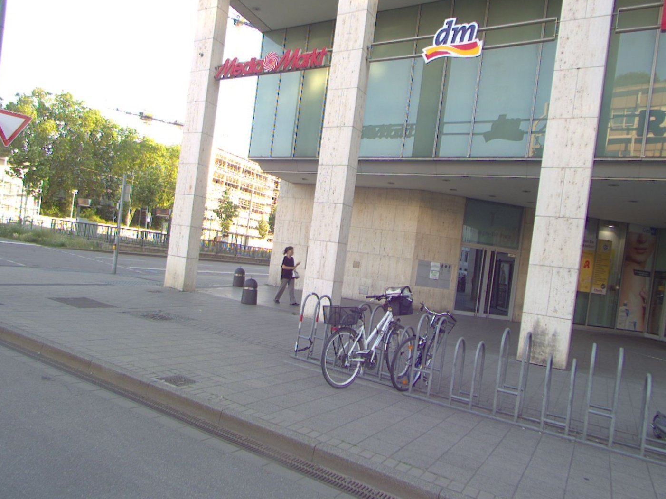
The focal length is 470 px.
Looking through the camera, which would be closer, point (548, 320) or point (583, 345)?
point (548, 320)

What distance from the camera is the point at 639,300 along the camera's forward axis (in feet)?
61.5

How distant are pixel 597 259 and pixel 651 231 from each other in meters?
2.62

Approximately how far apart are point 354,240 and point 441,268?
3.35 meters

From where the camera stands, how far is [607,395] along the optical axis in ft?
24.1

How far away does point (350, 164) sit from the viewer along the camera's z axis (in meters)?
11.5

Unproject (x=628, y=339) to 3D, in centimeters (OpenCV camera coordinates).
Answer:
(1022, 303, 1659)

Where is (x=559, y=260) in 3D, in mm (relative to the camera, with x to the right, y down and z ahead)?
(4279, 198, 9029)

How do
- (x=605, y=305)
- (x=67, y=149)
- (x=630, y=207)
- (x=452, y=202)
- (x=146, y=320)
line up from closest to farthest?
(x=146, y=320) < (x=630, y=207) < (x=452, y=202) < (x=605, y=305) < (x=67, y=149)

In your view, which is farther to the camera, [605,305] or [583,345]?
[605,305]

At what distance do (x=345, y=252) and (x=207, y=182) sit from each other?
209 inches

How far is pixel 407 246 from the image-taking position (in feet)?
56.0

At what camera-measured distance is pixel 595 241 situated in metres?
18.3

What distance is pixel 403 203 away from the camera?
17.2 meters

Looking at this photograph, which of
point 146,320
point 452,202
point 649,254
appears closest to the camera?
point 146,320

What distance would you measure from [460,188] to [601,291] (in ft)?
25.0

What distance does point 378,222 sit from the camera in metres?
17.6

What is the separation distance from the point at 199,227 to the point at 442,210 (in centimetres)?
857

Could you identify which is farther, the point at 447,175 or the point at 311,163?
the point at 311,163

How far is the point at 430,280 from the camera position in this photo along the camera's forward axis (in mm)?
17052

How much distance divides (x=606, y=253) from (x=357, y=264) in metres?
9.57

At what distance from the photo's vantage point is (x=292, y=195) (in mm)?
19259

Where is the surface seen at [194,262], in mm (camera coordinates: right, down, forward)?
(-4222, 390, 14117)
